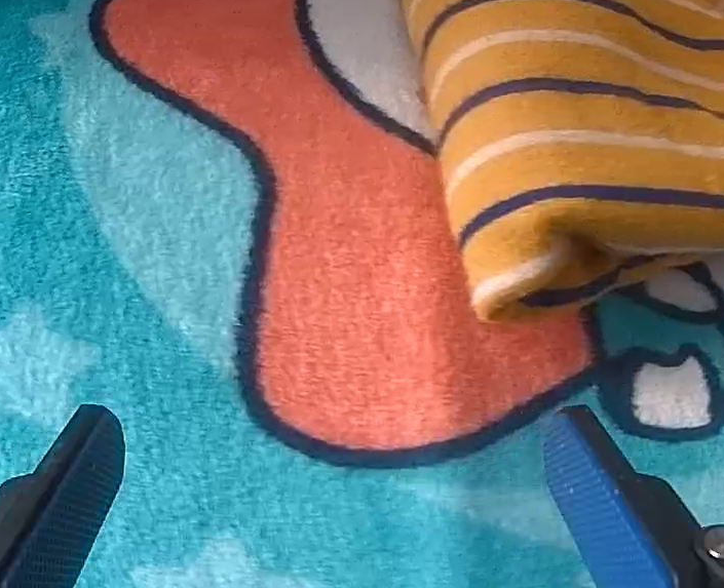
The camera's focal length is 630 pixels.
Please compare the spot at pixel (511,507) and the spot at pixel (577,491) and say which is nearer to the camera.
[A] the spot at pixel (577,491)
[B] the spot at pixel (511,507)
A
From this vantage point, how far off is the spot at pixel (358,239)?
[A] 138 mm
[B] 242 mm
B
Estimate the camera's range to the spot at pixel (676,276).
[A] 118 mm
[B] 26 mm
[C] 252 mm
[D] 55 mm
C
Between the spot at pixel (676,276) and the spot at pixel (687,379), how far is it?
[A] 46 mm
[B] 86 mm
A
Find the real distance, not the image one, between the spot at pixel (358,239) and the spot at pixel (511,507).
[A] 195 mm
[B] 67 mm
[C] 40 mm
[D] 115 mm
D
